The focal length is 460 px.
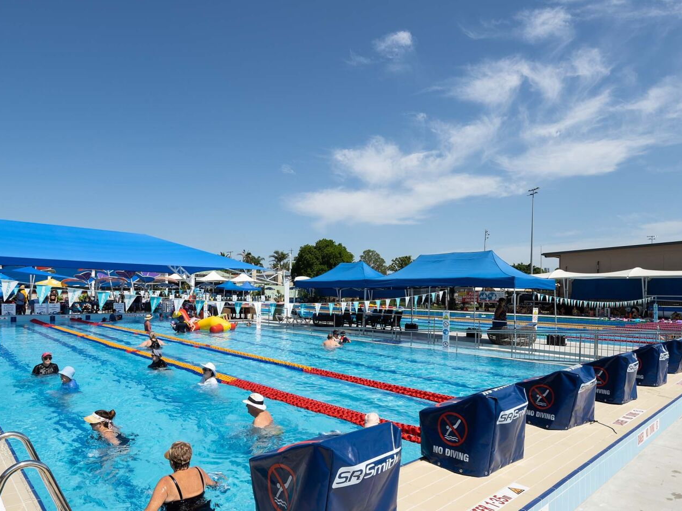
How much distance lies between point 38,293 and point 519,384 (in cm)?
2550

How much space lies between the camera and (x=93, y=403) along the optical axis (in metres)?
8.07

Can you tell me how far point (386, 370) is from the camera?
11.4 m

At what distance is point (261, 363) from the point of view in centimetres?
1227

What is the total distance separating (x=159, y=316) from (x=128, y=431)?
20229 millimetres

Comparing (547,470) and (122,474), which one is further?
(122,474)

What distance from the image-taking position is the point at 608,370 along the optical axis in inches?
258

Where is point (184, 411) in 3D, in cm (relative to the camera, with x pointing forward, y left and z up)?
(791, 274, -274)

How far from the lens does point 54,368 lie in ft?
32.1

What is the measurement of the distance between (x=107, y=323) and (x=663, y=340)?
2227 centimetres

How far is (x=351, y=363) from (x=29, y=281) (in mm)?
28123

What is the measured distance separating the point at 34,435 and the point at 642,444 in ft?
26.0

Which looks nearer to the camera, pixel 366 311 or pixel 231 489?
pixel 231 489

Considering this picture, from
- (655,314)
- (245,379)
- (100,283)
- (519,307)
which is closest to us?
(245,379)

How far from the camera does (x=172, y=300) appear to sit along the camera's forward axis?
1008 inches

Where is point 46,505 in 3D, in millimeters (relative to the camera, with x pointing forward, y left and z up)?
(3977, 2625, -2233)

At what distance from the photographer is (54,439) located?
247 inches

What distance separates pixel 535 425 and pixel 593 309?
92.0 feet

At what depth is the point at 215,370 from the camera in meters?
9.94

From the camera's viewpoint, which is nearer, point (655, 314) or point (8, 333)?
point (8, 333)

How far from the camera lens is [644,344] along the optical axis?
12537 millimetres

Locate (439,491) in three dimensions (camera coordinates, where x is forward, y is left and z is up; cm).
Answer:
(373, -79, -190)

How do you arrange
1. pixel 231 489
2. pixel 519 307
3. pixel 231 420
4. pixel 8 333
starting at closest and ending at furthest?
pixel 231 489, pixel 231 420, pixel 8 333, pixel 519 307
